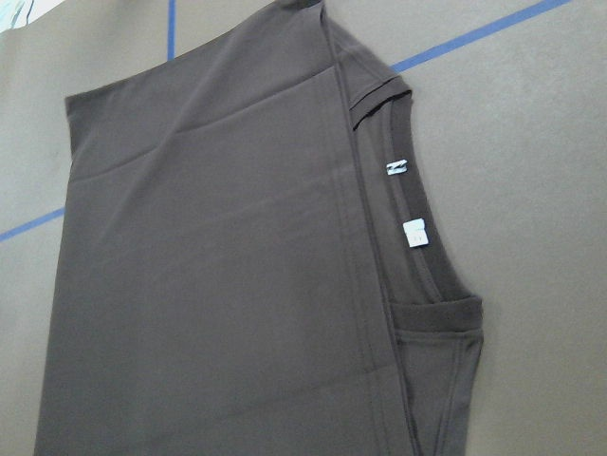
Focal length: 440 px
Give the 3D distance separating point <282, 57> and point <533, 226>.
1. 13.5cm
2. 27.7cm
2
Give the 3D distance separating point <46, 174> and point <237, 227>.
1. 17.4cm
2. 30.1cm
2
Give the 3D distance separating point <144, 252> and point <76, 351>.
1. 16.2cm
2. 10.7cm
2
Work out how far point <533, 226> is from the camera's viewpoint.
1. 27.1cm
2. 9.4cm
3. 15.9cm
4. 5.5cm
1
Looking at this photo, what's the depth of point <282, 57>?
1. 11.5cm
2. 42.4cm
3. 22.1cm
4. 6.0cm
2
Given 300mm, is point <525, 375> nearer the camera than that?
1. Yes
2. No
1
